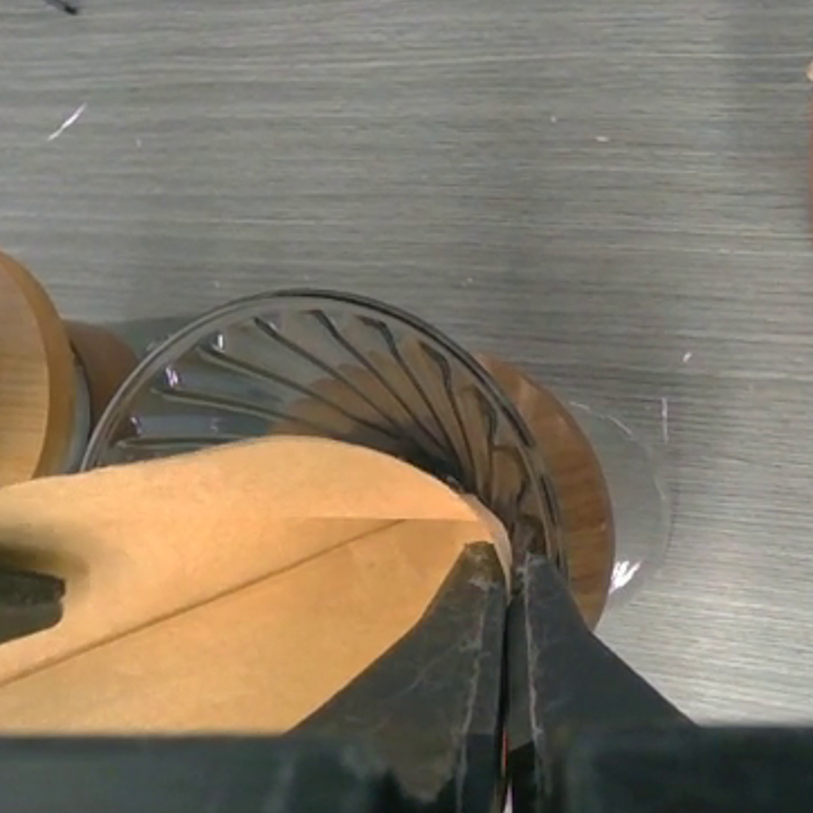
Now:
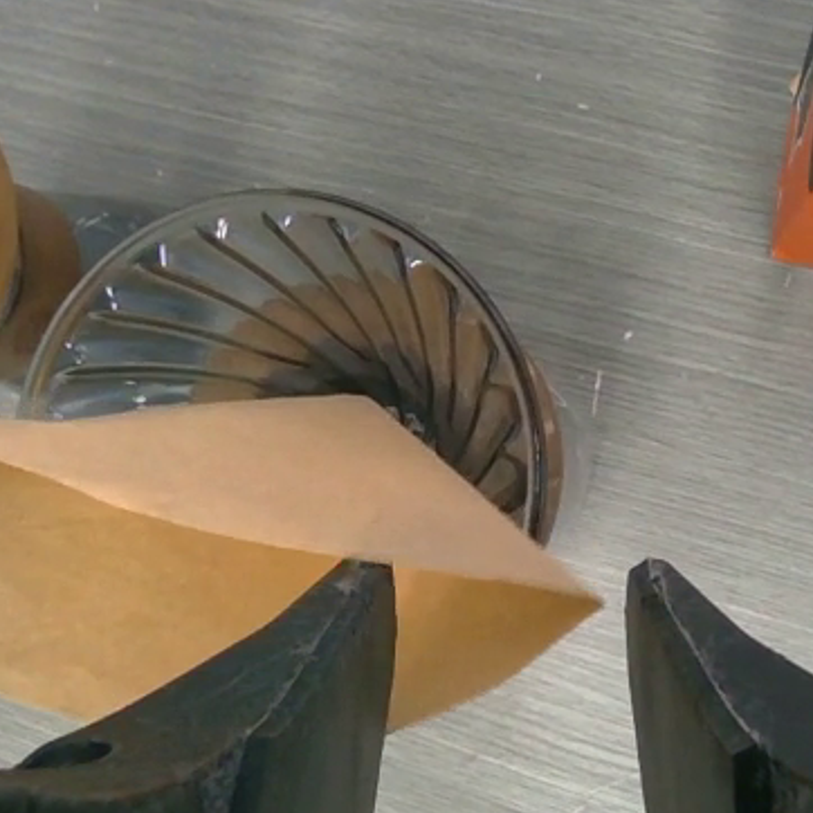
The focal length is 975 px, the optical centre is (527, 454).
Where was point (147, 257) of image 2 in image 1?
[159, 378]
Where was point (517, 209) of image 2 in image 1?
[555, 253]
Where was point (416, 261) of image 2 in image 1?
[403, 338]
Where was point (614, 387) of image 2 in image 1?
[681, 411]
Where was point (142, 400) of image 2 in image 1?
hidden
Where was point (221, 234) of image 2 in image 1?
[220, 346]
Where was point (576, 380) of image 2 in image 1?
[642, 411]
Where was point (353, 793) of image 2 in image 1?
on the gripper
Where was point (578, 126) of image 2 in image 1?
[601, 159]
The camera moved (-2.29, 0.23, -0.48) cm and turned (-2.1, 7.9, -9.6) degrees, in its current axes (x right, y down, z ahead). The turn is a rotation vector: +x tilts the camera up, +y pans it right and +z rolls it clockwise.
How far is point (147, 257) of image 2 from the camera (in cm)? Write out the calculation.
In image 1: (159, 378)
Lens distortion: small
Corrected for the turn = (159, 378) rotated by (2.1, -7.9, 9.6) degrees = (17, 260)
Shift in x = 17 - 147 = -130 px
Pixels from centre = 17 - 527 = -510 px
Depth = (focal length · move right - pixels from centre · move ahead) / shift = (975 · (-2.29) - (-510) · (-0.48)) / (-130) = (-2232.75 - 244.8) / (-130) = -2477.55 / (-130) = 19.1 cm
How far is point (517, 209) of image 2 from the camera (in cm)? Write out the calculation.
In image 1: (555, 253)
Lens distortion: small
Corrected for the turn = (555, 253) rotated by (2.1, -7.9, 9.6) degrees = (457, 211)
Shift in x = 457 - 517 = -60 px
Pixels from centre = 457 - 527 = -70 px
Depth = (focal length · move right - pixels from centre · move ahead) / shift = (975 · (-2.29) - (-70) · (-0.48)) / (-60) = (-2232.75 - 33.6) / (-60) = -2266.35 / (-60) = 37.8 cm
